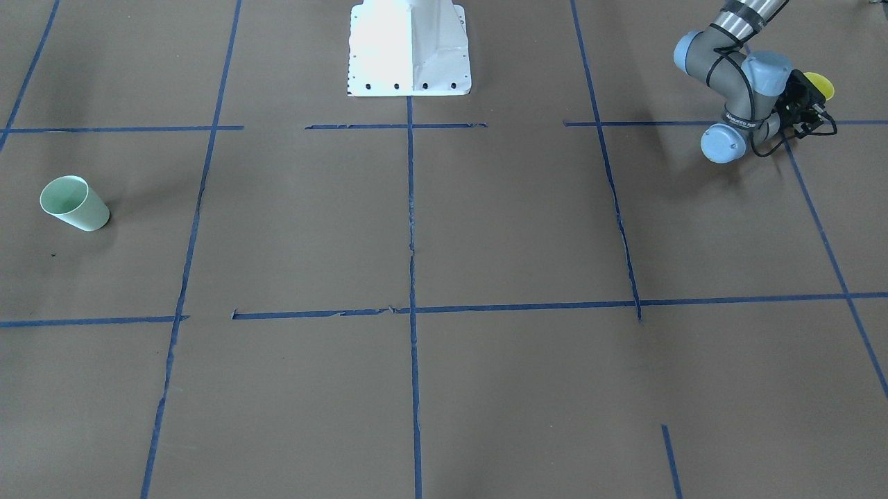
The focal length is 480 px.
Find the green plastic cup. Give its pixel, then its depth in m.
(70, 198), 0.850 m
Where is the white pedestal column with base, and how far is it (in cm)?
(397, 48), 99.5 cm
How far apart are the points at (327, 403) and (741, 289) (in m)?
0.76
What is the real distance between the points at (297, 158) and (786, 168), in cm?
100.7
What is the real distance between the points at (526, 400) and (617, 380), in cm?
16.2
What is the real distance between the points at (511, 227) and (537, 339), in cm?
22.1
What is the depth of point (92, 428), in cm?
73.7
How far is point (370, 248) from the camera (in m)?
0.88
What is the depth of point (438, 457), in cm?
74.2
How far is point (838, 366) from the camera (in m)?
0.82
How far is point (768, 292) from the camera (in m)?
0.88
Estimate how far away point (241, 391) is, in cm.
77.0
